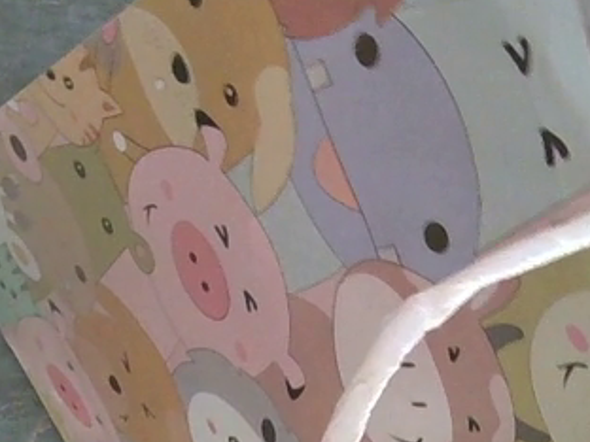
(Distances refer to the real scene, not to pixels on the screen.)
From the point at x=176, y=152 to the point at x=464, y=289 it is 10 centimetres.
Of the point at x=539, y=186 and the point at x=382, y=240, the camera is farther from the point at x=382, y=240.
Between the point at x=445, y=59 and the point at x=263, y=352, the one more in the foreground is the point at x=445, y=59.
The distance from the camera to the point at x=464, y=289 is 10 centimetres.
